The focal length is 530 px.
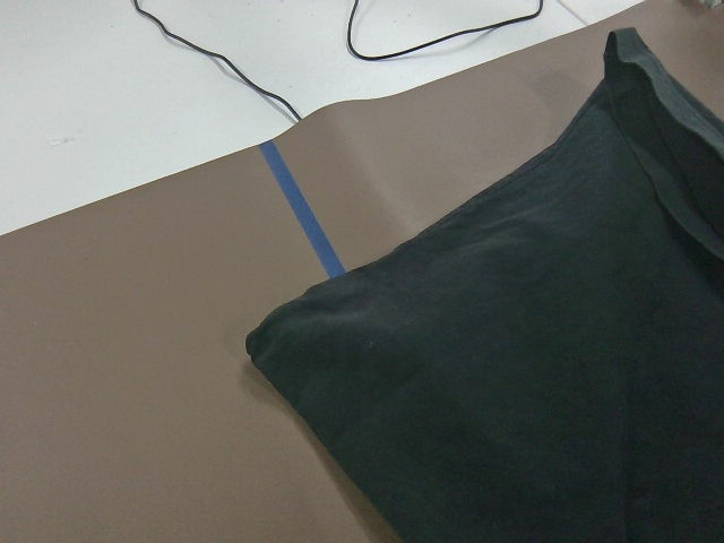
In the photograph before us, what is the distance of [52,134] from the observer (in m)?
0.51

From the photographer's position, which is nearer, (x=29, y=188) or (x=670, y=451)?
(x=670, y=451)

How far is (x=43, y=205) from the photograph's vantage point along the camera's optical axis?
18.25 inches

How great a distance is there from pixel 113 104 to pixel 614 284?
0.49 m

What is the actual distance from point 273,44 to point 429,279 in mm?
421

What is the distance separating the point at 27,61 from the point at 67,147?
15.7 centimetres

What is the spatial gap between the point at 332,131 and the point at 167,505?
244 mm

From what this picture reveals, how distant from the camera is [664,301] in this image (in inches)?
11.10

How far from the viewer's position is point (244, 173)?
344mm

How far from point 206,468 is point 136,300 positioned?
10.6 cm

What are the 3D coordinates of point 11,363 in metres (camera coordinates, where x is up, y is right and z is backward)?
(-0.048, -0.187, -0.280)

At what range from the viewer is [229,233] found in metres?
0.32

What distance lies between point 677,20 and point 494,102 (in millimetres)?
179

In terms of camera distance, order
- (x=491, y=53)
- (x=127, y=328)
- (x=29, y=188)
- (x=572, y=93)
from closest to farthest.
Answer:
1. (x=127, y=328)
2. (x=572, y=93)
3. (x=29, y=188)
4. (x=491, y=53)

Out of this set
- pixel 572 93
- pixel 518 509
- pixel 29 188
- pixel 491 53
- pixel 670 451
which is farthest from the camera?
pixel 491 53

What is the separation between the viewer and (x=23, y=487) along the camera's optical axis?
24.8cm

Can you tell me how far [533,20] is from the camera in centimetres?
59.3

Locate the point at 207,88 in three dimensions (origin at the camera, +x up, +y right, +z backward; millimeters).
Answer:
(192, -160, -545)

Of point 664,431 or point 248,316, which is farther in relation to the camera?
point 248,316

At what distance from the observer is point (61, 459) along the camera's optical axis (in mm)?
254

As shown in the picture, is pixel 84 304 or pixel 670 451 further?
pixel 84 304

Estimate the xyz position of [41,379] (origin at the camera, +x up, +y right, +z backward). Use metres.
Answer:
(-0.055, -0.168, -0.275)

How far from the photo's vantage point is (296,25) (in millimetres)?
597
